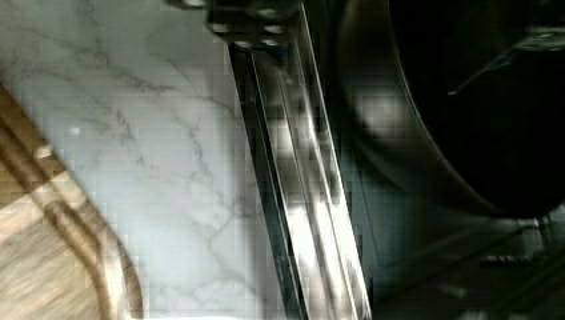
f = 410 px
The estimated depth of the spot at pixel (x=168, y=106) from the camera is 199 mm.
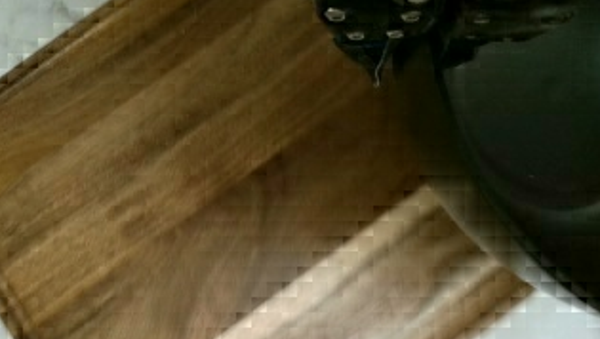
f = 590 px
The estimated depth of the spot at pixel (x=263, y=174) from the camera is 382 mm.
